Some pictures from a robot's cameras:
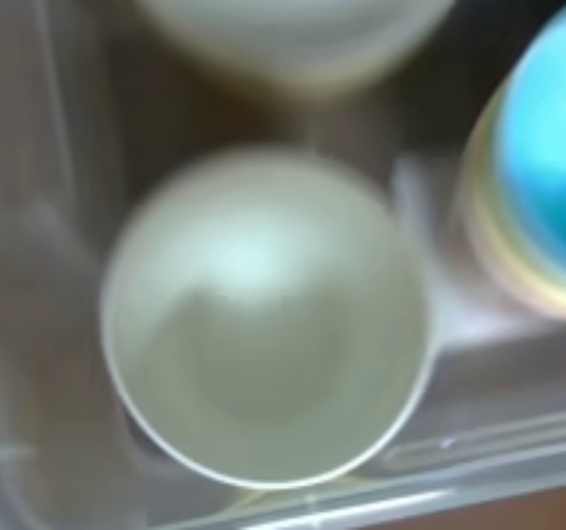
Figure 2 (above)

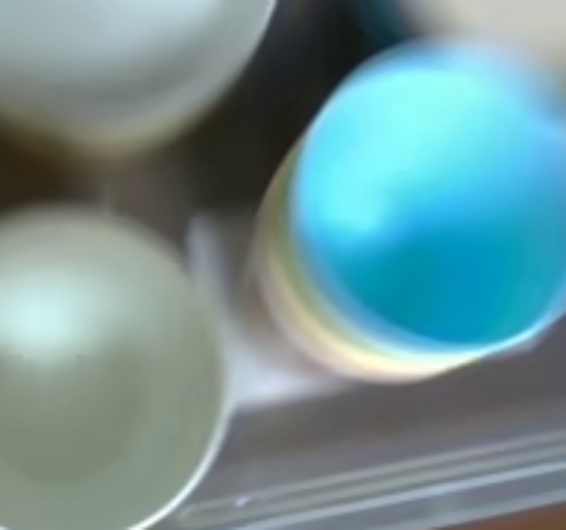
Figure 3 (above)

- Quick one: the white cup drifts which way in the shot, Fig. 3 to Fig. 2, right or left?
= right
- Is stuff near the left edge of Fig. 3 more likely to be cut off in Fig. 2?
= no
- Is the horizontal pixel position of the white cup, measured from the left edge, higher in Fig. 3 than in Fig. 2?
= no
